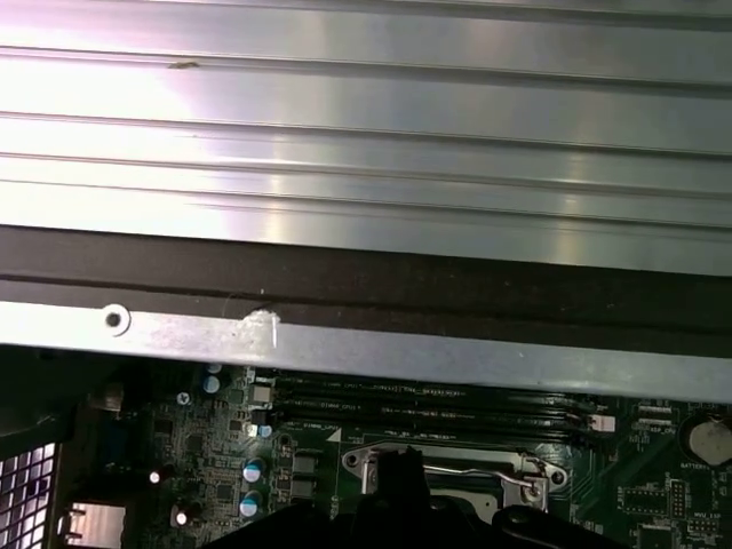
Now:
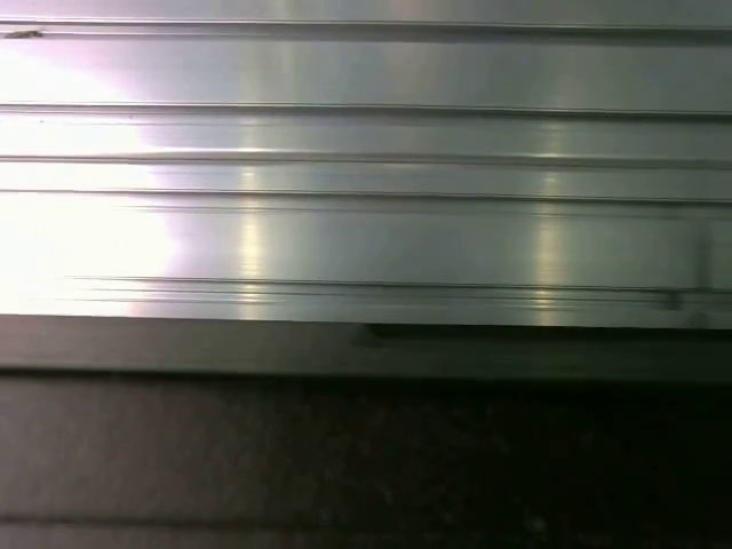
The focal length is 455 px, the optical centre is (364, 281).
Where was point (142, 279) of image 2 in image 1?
hidden
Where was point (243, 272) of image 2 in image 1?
hidden
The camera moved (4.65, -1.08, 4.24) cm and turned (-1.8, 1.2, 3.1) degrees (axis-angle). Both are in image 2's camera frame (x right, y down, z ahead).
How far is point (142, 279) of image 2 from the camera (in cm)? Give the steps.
Match in image 1: hidden, so can't triangulate
Estimated depth ≈ 22.5 cm
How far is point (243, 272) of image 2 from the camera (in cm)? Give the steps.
Match in image 1: hidden, so can't triangulate
Estimated depth ≈ 22.4 cm
